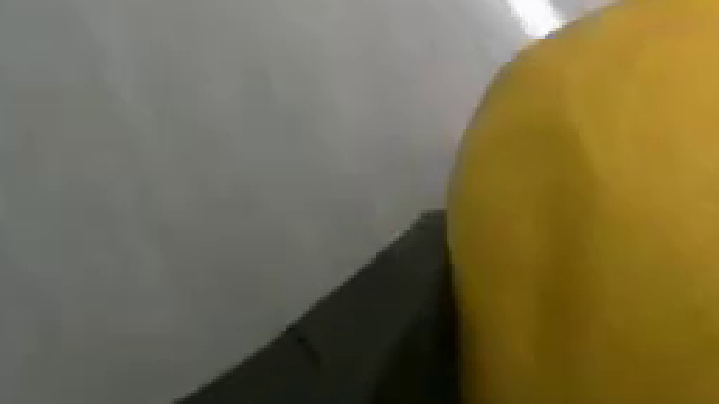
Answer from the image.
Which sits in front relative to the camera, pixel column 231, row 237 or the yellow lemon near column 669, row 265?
The yellow lemon near column 669, row 265 is closer.
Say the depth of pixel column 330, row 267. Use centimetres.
13.5 centimetres.
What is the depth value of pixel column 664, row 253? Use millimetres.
The depth is 73 millimetres.
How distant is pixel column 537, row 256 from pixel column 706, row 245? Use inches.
approx 0.6 inches
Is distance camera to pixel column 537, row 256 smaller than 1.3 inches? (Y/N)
N.
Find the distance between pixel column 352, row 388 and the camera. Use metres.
0.070 metres, roughly.
